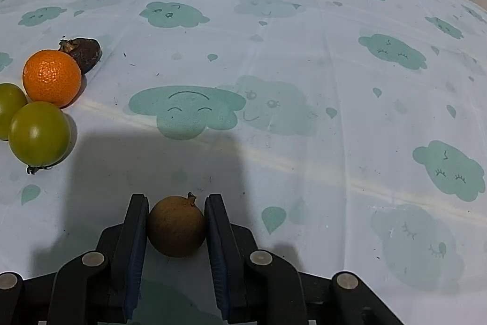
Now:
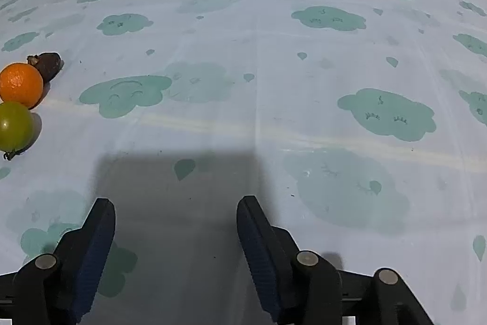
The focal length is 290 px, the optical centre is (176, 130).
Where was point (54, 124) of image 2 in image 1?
[97, 136]
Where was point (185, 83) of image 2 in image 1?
[263, 107]
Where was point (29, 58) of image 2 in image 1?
[63, 44]
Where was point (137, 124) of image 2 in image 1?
[211, 153]
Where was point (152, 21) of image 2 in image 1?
[208, 18]
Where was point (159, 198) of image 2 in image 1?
hidden
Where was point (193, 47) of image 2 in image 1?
[263, 61]
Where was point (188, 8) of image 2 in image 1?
[247, 9]
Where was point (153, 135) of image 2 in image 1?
[233, 171]
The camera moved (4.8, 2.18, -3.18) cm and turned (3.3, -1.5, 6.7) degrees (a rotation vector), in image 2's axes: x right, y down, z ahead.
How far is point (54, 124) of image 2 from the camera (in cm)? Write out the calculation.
In image 1: (97, 136)
Lens distortion: too large to triangulate
Depth ≈ 19.7 cm
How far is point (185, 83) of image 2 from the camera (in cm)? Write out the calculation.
In image 1: (263, 107)
Lens distortion: small
With the camera's turn undone = (263, 107) rotated by (-3.3, 1.5, -6.7) degrees = (269, 113)
Parallax in x = 269 - 185 = 84 px
Pixels from centre = 269 - 176 = 93 px
Depth = (focal length * move right - pixels from centre * move ahead) / parallax = (290 * 4.8 - 93 * (-3.18)) / 84 = (1392 - (-295.74)) / 84 = 1687.74 / 84 = 20.1 cm
